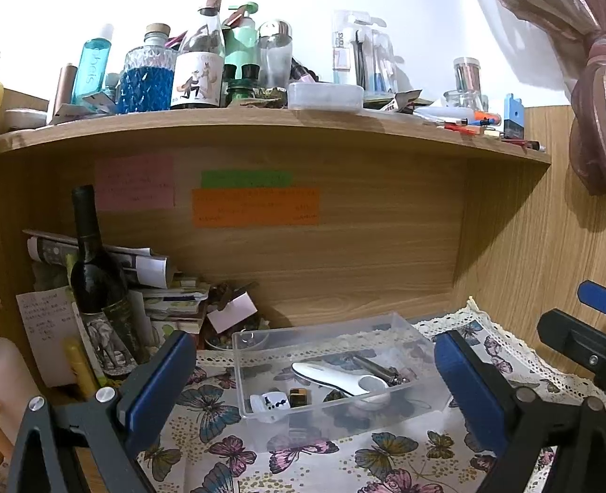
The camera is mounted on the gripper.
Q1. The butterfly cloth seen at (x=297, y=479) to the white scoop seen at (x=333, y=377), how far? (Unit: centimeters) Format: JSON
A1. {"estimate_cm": 15.3}

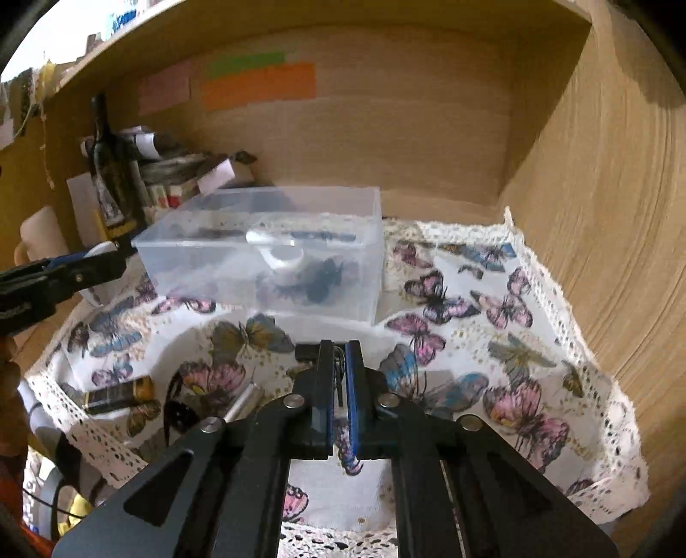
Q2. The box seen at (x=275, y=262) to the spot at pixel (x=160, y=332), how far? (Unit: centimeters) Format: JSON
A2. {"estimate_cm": 14.1}

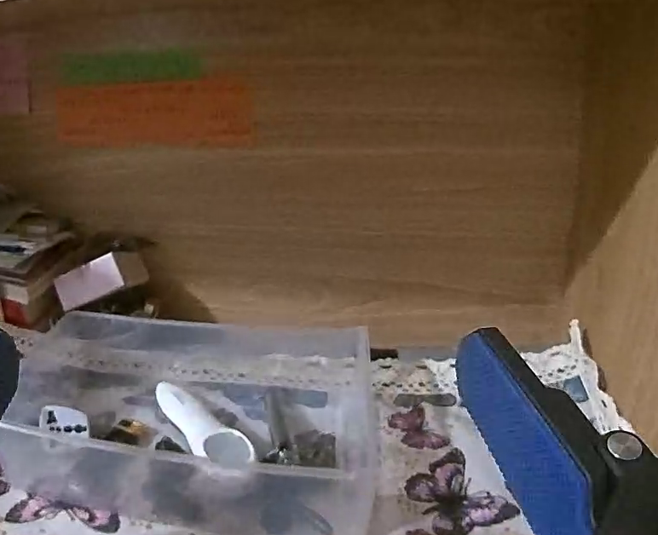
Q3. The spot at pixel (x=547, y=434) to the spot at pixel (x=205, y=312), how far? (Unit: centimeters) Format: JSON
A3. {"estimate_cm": 49.0}

